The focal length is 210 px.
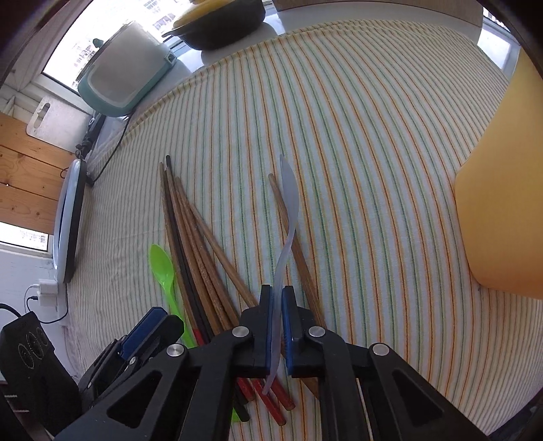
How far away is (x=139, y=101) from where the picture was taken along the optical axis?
0.901ft

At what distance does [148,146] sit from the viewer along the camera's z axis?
0.214 meters

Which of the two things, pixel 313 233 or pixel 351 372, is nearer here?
pixel 351 372

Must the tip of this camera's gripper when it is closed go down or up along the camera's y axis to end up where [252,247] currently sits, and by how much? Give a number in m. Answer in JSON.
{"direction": "up", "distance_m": 0.027}

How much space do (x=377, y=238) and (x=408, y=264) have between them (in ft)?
0.088

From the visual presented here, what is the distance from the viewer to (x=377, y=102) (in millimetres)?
131

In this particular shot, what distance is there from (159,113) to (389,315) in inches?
13.35

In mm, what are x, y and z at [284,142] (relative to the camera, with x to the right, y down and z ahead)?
(9, -71, 151)

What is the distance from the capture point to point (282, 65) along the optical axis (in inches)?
6.69

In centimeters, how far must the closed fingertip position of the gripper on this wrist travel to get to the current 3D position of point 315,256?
3.4

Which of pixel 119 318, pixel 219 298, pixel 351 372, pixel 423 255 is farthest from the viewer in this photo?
pixel 119 318

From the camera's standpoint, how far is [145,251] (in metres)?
0.181

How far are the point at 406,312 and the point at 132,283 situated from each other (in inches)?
9.59

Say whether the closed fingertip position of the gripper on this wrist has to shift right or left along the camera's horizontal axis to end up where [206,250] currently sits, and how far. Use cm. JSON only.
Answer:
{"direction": "left", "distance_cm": 5.2}

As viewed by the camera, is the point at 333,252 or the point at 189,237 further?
the point at 189,237

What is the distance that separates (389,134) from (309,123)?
0.063m

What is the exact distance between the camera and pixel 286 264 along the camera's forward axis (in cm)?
13.5

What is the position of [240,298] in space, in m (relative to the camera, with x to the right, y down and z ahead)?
(-0.022, 0.045, 0.139)

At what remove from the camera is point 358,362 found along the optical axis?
61mm

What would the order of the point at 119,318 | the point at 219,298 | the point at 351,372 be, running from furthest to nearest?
the point at 119,318 → the point at 219,298 → the point at 351,372

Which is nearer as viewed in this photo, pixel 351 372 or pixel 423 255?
pixel 351 372

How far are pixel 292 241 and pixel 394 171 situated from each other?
8.6cm

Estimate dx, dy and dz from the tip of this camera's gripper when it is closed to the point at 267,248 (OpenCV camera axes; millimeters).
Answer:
(-5, -26, 11)

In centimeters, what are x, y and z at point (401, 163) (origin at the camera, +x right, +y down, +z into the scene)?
(9.0, -4.9, 12.0)

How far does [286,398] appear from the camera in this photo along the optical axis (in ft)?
0.365

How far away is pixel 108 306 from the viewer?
194 millimetres

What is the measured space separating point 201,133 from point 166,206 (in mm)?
81
